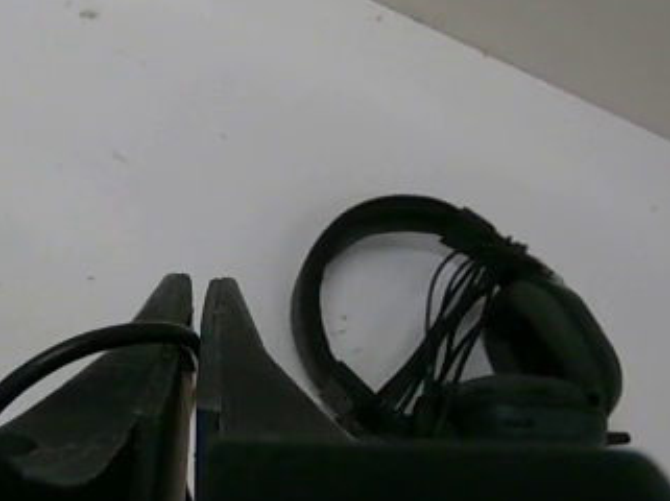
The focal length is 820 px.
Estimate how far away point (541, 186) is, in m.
0.597
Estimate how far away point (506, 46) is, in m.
0.653
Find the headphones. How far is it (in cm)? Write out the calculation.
Position in the image: (554, 393)
Opposite edges: (292, 311), (600, 325)
Span in pixels = sqrt((600 - 292)^2 + (325 - 311)^2) = 308 px
True span ≈ 16.8 cm
Distance from the camera = focal length * true span / span in pixels = 820 * 16.8 / 308 = 44.7 cm
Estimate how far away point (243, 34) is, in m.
0.594
